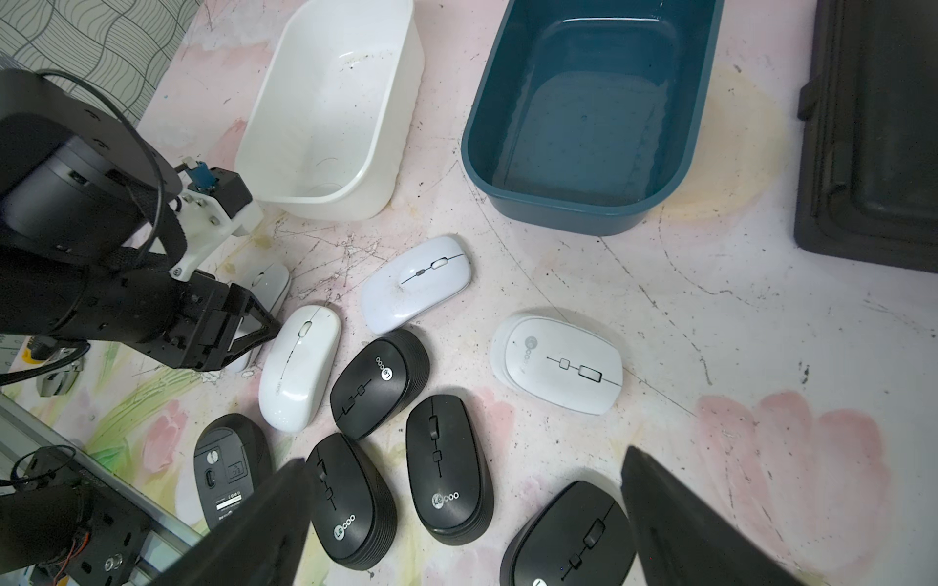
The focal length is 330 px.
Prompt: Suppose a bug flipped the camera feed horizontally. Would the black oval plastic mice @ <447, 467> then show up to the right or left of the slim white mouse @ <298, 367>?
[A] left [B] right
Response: A

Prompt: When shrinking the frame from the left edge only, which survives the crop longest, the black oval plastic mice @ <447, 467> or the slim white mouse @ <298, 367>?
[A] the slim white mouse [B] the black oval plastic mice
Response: B

